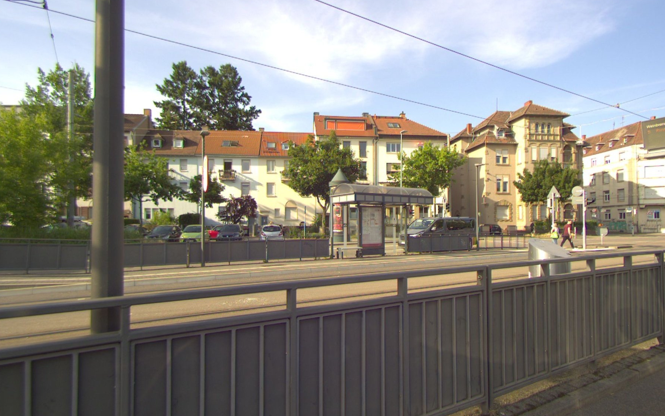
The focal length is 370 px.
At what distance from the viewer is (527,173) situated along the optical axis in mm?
42621

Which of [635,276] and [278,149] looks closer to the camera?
[635,276]

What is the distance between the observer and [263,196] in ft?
158

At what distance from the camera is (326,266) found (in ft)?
39.5

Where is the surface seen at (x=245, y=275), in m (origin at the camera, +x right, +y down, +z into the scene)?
(-2.50, 1.86, 10.44)

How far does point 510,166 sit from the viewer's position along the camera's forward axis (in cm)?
5222

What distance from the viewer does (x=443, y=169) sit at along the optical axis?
131ft

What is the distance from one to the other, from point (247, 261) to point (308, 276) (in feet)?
11.1

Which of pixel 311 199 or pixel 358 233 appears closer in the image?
pixel 358 233

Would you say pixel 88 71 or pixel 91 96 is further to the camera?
pixel 91 96

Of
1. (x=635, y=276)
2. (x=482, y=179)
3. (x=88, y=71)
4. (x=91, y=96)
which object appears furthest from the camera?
(x=482, y=179)

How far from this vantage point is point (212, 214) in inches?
1860

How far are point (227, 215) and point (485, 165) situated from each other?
3568cm

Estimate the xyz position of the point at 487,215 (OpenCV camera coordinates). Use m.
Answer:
(21.78, 1.10, 51.57)

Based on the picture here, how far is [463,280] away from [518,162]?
4788cm

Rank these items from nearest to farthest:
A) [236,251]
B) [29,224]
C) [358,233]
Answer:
[236,251] → [358,233] → [29,224]

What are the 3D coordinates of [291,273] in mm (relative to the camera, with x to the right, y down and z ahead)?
(-1234, 1903, 11015)

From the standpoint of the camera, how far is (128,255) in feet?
38.2

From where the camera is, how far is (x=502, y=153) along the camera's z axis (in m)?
52.0

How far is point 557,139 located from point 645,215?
2575 centimetres

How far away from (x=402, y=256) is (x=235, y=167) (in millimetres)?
37385

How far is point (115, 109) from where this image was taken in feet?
4.79

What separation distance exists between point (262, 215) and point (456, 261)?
1441 inches
